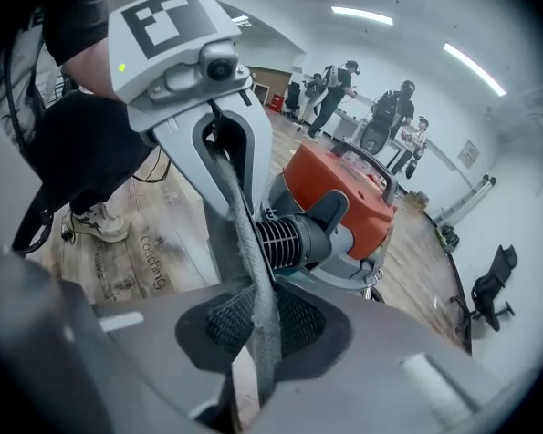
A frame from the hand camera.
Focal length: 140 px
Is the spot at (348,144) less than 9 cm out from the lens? No.
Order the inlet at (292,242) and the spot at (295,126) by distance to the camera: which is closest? inlet at (292,242)
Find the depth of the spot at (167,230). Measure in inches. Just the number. 17.4
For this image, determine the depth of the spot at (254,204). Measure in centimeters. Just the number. 13.0
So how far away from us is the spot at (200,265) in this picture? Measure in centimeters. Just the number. 42.0
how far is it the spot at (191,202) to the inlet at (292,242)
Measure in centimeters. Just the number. 57.0
